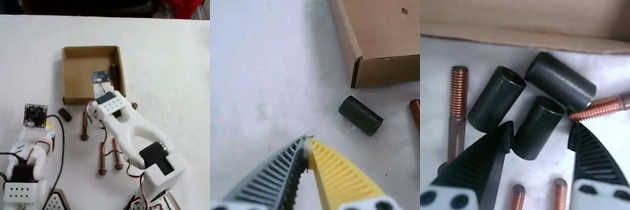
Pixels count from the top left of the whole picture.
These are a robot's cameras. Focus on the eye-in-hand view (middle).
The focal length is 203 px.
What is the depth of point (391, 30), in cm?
22.6
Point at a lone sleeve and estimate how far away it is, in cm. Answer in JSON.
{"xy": [361, 115], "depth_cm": 17.2}
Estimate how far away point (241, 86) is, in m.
0.22
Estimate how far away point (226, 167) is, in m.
0.18
